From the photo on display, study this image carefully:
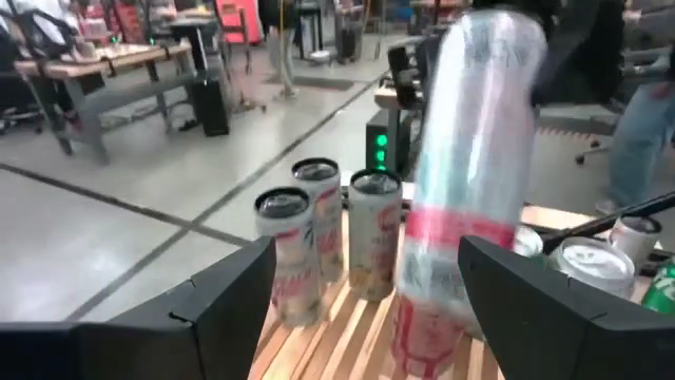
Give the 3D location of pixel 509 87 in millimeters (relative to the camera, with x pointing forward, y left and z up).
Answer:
(163, -82, 51)

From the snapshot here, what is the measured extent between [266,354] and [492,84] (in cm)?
33.3

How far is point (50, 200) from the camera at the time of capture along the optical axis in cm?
251.4

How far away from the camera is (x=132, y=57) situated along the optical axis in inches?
116.07

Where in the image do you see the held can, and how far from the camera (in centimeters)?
[463,181], 16.2 centimeters

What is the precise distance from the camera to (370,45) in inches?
228.76

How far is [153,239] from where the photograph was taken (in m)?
2.12

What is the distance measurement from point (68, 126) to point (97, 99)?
493 millimetres

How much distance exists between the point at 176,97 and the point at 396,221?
3.92 metres

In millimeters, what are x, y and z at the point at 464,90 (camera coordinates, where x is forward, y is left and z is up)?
(168, -62, 50)

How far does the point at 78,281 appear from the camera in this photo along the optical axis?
1.82 meters

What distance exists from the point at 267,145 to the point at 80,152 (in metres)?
1.76

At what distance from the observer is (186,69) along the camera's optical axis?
3.69 meters

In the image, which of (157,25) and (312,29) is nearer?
(157,25)

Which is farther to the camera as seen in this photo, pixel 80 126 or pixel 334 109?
pixel 334 109

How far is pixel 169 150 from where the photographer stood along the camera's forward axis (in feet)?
10.52

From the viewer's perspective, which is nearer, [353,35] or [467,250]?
[467,250]

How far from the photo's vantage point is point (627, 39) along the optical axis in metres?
0.19
